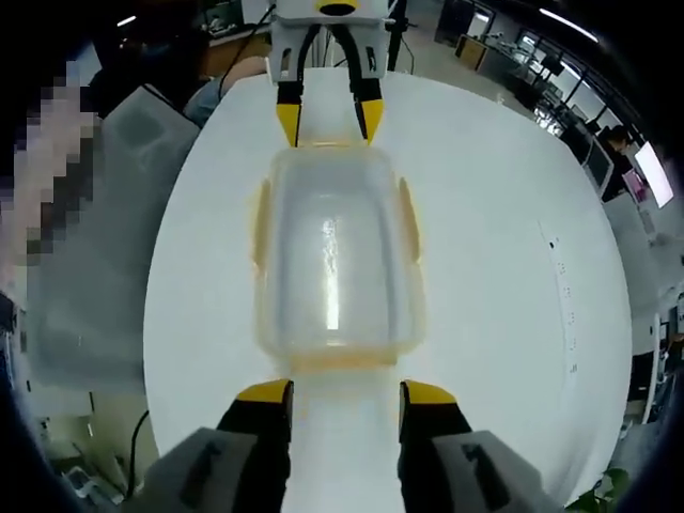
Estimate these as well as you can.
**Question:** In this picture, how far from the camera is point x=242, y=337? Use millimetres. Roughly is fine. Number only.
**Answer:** 193

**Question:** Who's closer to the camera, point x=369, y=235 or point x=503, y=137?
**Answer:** point x=369, y=235

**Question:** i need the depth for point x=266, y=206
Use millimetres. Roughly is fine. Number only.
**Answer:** 237

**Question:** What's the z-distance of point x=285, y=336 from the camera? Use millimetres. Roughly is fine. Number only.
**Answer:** 196

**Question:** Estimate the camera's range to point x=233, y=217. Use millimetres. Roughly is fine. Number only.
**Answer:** 231

